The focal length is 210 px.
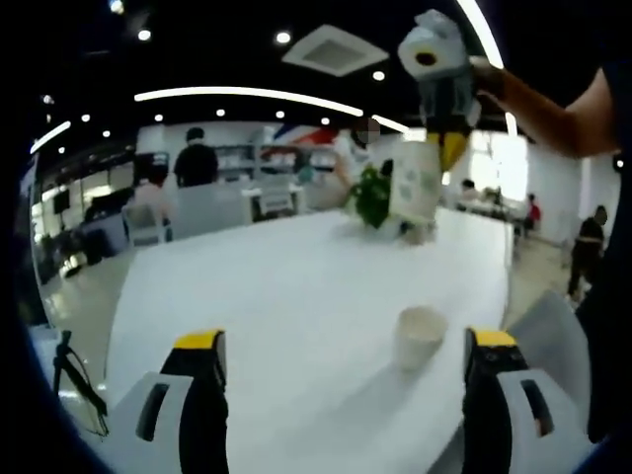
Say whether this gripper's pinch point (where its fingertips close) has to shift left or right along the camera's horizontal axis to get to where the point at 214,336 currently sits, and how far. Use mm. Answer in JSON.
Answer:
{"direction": "left", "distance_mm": 63}

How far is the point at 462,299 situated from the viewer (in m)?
0.47

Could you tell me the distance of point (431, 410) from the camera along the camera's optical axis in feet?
0.67

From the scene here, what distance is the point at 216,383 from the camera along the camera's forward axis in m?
0.06

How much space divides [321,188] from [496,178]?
4.25 m

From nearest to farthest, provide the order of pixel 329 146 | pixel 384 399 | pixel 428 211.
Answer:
pixel 428 211 < pixel 384 399 < pixel 329 146

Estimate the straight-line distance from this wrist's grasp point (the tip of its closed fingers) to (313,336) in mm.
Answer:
278

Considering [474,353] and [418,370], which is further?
[418,370]

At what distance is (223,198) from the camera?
1036 millimetres

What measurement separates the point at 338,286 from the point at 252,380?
0.34 meters

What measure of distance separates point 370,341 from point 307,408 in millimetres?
177

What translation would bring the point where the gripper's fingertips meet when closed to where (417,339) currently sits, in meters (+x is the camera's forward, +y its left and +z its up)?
(0.108, -0.103, -0.071)

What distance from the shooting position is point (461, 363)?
0.28m

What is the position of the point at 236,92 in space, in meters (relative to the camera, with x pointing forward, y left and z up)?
(2.601, 1.726, 2.575)

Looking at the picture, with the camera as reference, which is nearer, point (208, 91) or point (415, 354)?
point (415, 354)

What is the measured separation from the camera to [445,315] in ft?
1.37

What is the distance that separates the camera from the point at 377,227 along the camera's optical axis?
0.89 m

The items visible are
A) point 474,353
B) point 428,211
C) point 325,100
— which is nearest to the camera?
point 474,353

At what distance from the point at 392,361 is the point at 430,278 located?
345mm

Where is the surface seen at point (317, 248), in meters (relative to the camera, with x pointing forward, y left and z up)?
(0.807, 0.076, -0.021)

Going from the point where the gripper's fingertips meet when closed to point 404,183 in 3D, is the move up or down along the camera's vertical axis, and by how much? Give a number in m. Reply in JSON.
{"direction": "up", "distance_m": 0.115}

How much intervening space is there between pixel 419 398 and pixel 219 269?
0.64 meters

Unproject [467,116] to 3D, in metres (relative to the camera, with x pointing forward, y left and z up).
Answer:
(0.168, -0.145, 0.141)

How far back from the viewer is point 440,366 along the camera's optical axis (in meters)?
0.28

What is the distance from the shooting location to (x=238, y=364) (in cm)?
28.1

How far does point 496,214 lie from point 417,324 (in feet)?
10.58

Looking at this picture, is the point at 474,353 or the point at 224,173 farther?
the point at 224,173
